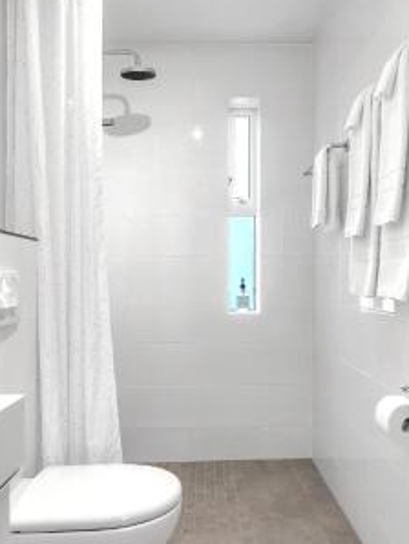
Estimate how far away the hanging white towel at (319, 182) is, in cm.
253.1
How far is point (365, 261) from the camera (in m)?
2.091
